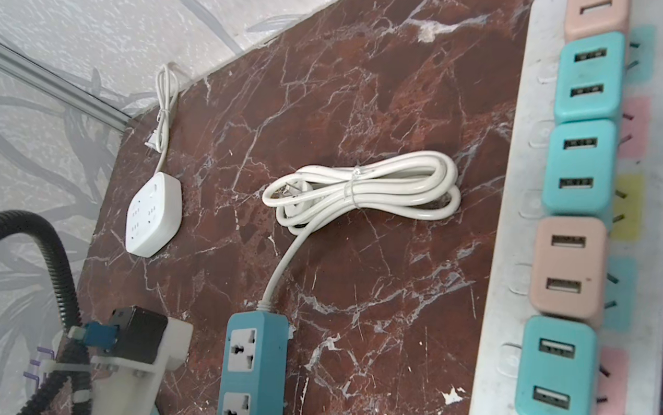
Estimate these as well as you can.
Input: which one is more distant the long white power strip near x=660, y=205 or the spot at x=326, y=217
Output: the spot at x=326, y=217
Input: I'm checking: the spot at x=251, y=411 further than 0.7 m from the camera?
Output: no
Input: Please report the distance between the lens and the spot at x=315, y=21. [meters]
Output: 0.464 m
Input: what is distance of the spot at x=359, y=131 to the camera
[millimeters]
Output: 353 mm
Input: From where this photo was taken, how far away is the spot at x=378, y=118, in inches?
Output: 13.5 in
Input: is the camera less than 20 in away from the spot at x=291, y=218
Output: yes
